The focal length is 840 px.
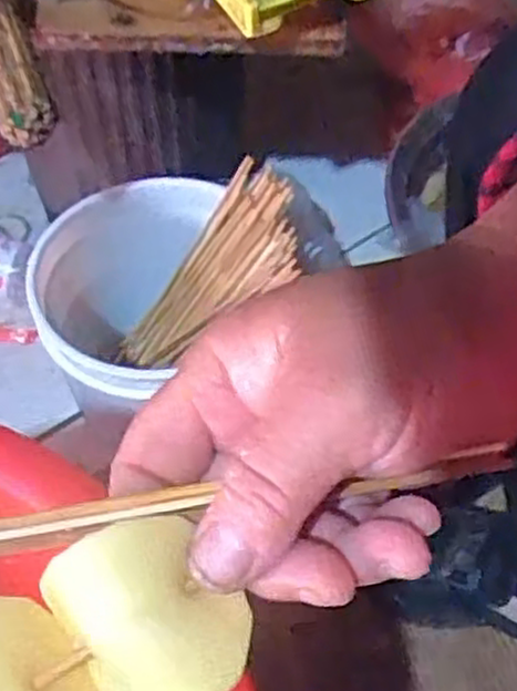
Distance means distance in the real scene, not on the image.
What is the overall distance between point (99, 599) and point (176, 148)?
0.638 meters

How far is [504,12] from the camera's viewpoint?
0.905 m

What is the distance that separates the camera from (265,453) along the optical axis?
206mm

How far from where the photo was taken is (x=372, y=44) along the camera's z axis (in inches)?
34.44

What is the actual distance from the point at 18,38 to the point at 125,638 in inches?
16.84

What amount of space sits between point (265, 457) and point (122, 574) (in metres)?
0.048

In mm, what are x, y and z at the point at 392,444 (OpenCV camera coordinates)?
(32, 24, 203)

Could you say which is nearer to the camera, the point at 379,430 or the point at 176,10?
the point at 379,430

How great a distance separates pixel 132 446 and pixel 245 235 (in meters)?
0.400

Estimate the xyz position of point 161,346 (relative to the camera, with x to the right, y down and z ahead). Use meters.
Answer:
(-0.075, 0.001, 0.651)

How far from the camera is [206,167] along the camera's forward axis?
32.78 inches

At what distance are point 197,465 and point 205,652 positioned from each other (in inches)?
1.96

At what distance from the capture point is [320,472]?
202 mm

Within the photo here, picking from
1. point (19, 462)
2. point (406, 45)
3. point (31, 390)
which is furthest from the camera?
point (406, 45)

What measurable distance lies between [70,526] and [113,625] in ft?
0.095

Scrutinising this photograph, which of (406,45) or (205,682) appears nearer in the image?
(205,682)

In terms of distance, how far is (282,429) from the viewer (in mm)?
204

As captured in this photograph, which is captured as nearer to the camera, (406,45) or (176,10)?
(176,10)

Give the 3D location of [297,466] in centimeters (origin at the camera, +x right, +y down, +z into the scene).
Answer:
(0.9, 2.9, 20.2)

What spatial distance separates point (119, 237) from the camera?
0.644 metres

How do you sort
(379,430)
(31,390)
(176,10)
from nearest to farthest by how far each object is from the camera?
(379,430) → (176,10) → (31,390)

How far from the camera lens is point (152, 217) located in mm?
638

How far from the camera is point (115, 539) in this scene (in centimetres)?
21.2
